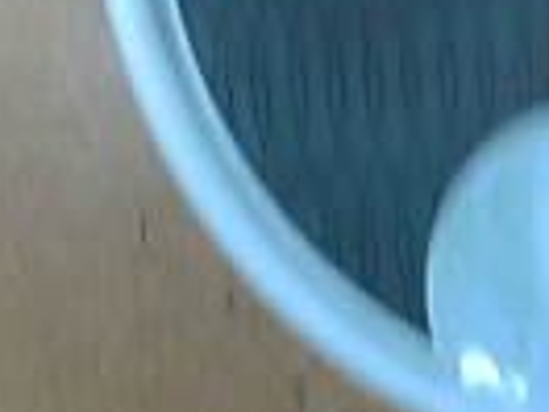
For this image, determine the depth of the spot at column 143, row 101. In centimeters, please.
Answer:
33.9 centimeters
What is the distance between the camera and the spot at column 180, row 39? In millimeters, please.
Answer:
343 millimeters
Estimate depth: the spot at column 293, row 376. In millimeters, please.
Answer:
543 millimeters
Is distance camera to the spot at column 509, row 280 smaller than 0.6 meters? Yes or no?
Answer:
yes
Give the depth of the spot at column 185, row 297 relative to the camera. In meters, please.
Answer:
0.544 meters
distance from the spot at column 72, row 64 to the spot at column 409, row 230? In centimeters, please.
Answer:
23.1 centimeters
